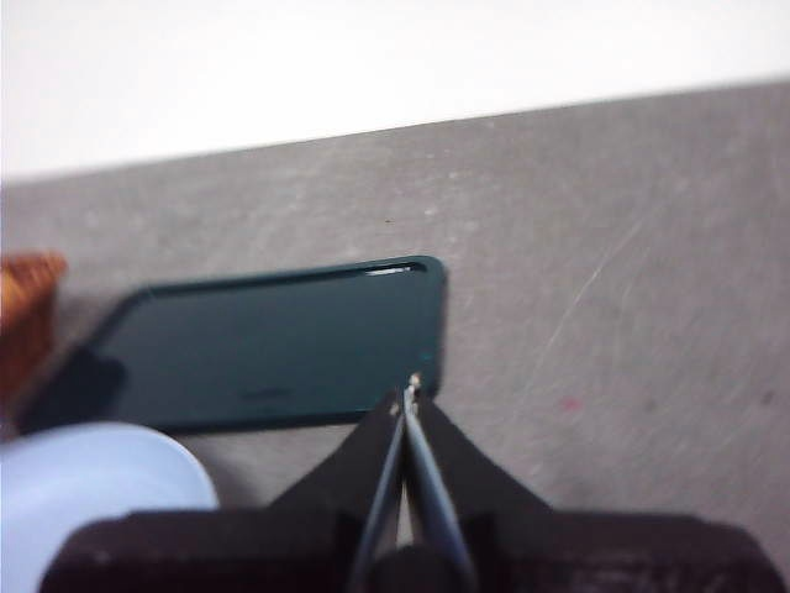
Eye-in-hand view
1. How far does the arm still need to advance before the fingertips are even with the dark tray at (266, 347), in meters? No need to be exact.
Roughly 0.22 m
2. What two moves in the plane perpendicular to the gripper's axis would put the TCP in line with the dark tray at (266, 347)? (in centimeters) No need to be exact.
Left: 9 cm / down: 9 cm
